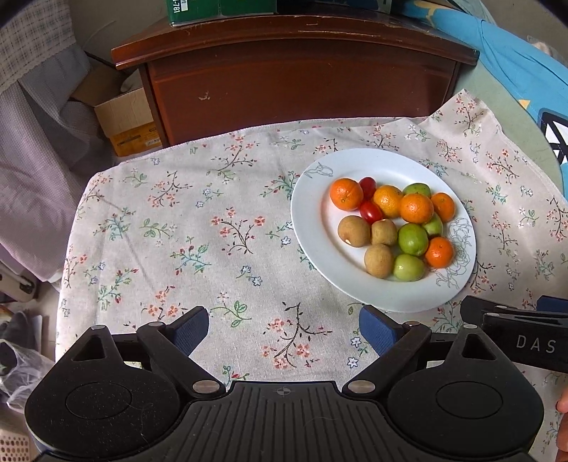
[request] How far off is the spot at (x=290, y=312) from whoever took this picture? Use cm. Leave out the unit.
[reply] 20.9
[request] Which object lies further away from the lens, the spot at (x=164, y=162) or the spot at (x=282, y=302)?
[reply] spot at (x=164, y=162)
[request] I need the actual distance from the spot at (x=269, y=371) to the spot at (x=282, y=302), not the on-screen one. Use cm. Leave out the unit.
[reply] 5.8
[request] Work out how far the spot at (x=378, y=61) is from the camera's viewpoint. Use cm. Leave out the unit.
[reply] 26.9
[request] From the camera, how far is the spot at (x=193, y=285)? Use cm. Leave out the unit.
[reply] 22.3
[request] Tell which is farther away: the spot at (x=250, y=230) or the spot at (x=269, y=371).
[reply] spot at (x=250, y=230)
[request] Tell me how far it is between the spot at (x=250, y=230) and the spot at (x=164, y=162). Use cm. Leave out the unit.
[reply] 16.3
